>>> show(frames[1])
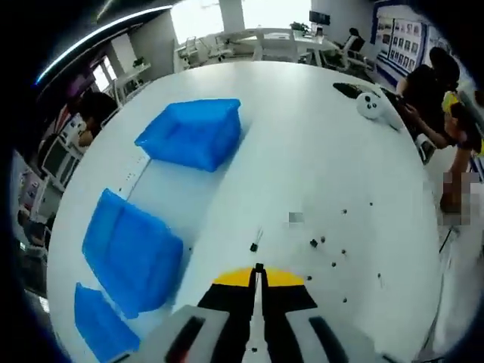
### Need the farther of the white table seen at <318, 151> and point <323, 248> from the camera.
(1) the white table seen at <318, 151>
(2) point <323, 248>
1

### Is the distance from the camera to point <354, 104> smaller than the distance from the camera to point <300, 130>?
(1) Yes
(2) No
2

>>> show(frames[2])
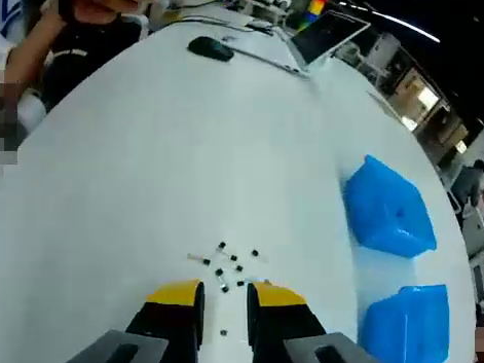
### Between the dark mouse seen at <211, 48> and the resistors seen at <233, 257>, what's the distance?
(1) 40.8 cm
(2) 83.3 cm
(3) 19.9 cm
1

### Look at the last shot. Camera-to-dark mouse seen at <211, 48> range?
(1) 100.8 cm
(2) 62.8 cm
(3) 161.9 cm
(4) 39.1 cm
4

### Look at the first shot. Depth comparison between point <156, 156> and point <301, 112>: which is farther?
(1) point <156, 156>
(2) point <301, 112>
2

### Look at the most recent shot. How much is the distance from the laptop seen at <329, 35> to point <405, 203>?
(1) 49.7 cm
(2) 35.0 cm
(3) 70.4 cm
1

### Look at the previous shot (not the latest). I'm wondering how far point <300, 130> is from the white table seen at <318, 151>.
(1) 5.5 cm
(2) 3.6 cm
1

